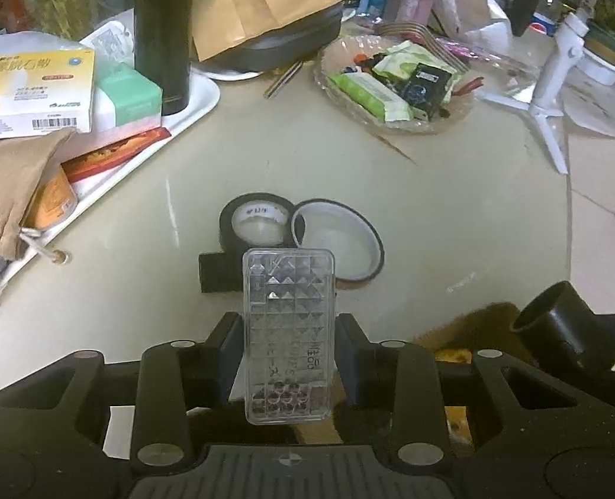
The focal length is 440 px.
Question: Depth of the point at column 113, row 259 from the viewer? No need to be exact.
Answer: Approximately 34 centimeters

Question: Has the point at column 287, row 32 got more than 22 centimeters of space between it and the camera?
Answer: Yes

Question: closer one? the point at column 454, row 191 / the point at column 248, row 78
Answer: The point at column 454, row 191

